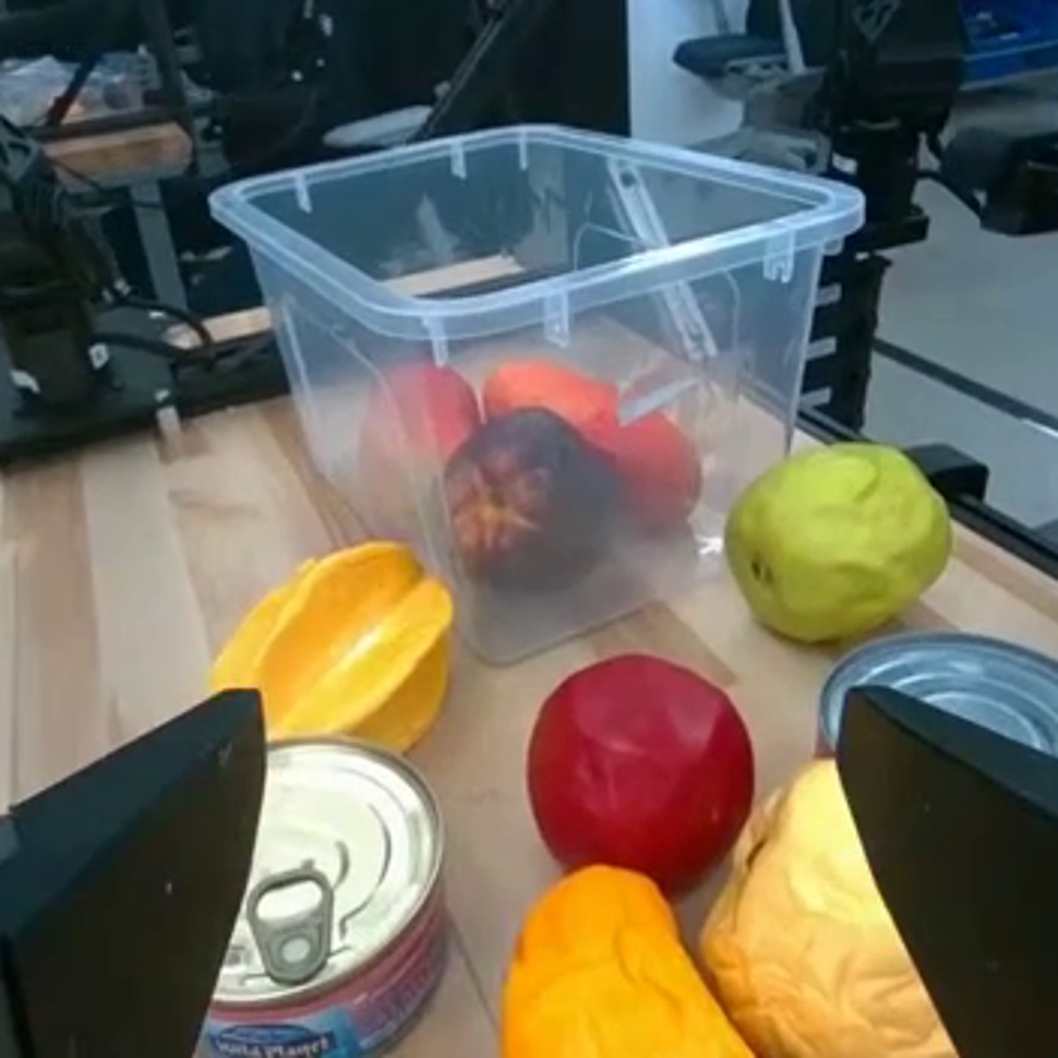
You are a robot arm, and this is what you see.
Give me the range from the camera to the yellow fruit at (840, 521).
33.2 centimetres
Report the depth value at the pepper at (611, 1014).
20.4 centimetres
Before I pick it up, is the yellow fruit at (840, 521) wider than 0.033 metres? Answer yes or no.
yes
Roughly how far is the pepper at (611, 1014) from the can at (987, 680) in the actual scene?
17.0 centimetres
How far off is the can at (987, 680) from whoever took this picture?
29.9 centimetres
